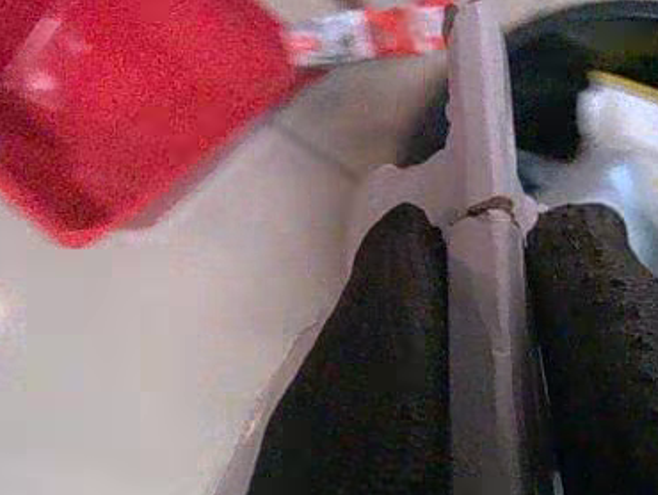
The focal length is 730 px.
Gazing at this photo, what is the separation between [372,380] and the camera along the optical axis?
2.67 inches

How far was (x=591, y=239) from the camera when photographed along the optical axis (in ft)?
0.248

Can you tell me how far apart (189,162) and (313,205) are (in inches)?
4.57

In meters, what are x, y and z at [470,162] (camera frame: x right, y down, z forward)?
(0.020, -0.012, 0.098)

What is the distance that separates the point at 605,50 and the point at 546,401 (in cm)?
40.7

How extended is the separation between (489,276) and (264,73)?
621mm

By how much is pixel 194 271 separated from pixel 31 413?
0.193 meters

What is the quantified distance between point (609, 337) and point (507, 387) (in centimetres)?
1.3

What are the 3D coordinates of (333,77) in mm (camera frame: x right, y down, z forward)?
(5, -156, 661)

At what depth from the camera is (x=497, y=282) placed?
82 mm

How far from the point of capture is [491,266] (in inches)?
3.32

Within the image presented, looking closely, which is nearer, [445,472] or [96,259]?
[445,472]

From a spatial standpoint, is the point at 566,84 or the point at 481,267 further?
the point at 566,84

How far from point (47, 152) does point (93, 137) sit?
0.041 m

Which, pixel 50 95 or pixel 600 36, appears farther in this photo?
pixel 50 95

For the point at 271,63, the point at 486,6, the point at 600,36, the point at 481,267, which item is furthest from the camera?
the point at 271,63

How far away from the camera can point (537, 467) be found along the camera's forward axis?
70mm

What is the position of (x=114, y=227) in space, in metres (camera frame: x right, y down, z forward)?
(-0.168, -0.018, 0.605)

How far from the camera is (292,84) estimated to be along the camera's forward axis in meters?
0.665

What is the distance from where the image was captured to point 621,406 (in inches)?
2.38

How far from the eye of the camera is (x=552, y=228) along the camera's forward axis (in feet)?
0.268

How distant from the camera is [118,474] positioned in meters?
0.689

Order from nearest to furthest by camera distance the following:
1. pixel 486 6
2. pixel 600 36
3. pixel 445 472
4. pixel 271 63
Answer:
pixel 445 472
pixel 486 6
pixel 600 36
pixel 271 63
